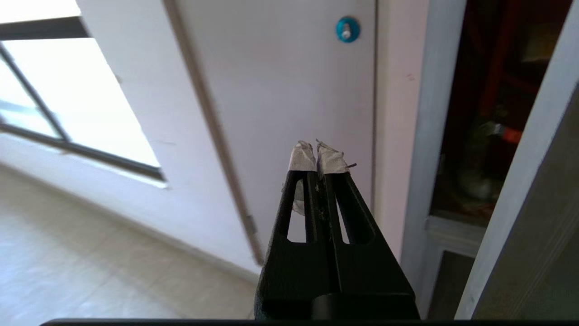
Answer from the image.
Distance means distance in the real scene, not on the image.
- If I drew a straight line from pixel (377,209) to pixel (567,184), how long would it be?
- approx 0.650 metres
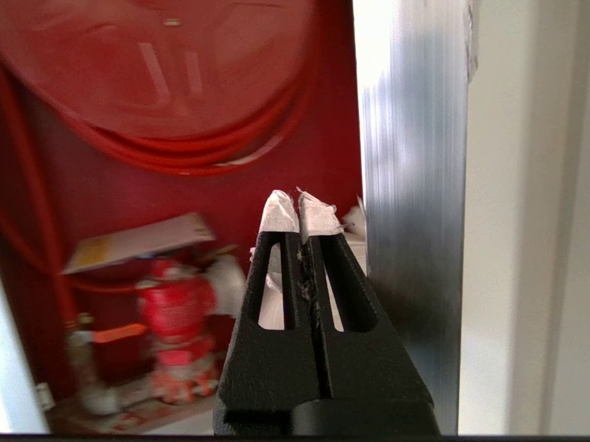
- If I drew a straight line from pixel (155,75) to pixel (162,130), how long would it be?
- approx 0.065 metres
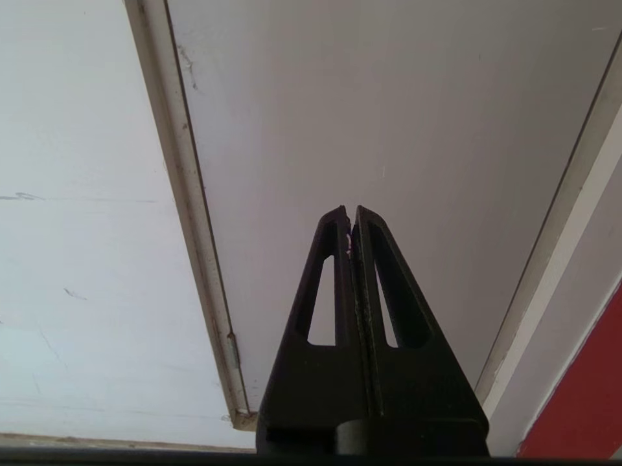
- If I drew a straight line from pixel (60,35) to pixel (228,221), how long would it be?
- approx 0.314 metres
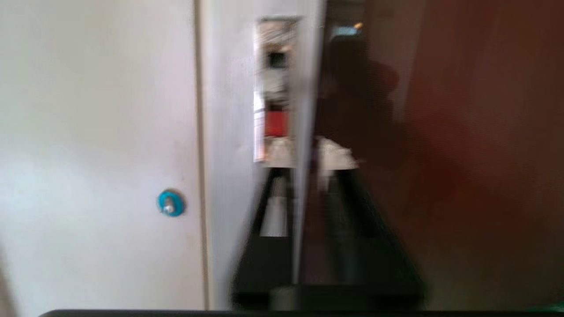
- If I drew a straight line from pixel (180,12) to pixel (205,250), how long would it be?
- approx 0.379 metres
